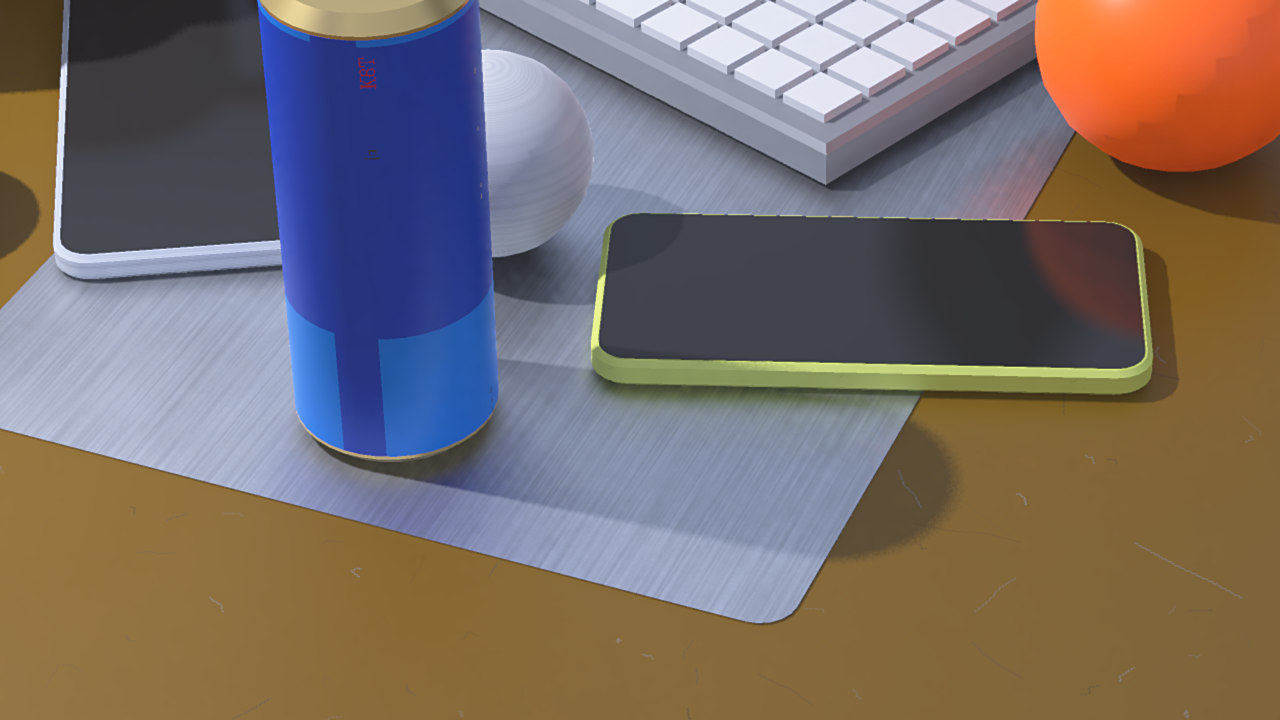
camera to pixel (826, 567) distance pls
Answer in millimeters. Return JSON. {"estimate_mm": 885}
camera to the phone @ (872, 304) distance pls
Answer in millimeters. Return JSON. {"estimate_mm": 958}
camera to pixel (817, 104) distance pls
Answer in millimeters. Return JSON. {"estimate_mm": 1022}
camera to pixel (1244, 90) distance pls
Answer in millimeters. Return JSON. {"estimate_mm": 979}
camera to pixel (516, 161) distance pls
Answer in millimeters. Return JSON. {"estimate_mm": 957}
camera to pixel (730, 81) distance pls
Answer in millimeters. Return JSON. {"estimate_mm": 1038}
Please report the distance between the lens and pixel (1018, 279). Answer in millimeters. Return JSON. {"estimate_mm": 967}
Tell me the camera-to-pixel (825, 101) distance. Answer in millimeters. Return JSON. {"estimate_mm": 1023}
